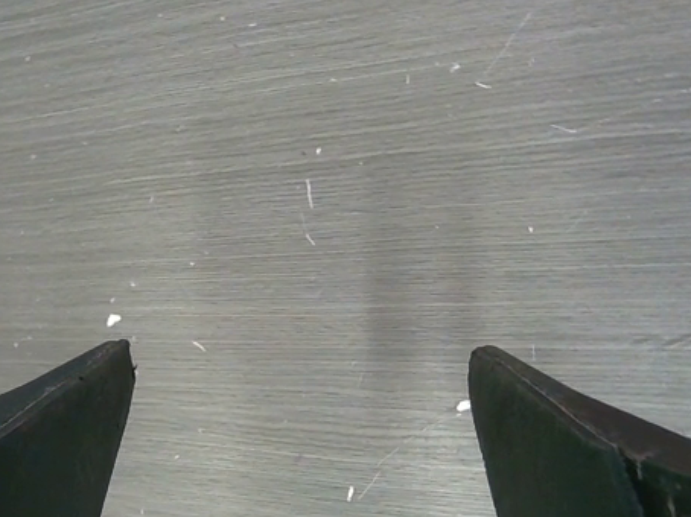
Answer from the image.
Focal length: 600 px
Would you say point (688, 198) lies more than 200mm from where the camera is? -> Yes
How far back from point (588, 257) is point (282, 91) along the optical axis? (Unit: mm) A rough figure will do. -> 50
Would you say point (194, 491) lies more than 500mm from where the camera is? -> No
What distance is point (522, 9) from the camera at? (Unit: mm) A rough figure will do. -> 323
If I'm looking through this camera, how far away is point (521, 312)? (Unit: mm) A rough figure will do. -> 312
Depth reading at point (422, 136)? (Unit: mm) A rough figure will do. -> 332
